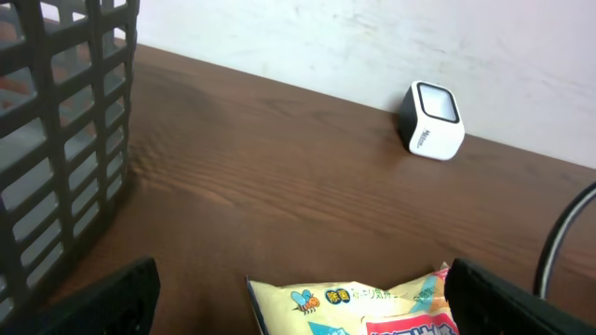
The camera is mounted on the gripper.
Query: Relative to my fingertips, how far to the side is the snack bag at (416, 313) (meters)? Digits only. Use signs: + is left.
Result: -0.09
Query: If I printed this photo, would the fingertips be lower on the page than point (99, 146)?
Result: yes
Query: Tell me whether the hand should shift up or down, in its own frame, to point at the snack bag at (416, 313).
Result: down
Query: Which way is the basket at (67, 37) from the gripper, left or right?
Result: left
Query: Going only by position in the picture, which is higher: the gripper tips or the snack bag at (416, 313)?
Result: the gripper tips
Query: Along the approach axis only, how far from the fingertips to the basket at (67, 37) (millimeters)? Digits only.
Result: 66
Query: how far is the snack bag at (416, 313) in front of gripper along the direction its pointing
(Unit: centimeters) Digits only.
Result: 8
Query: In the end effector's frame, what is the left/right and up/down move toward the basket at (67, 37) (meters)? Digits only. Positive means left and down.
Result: [0.10, -0.07]
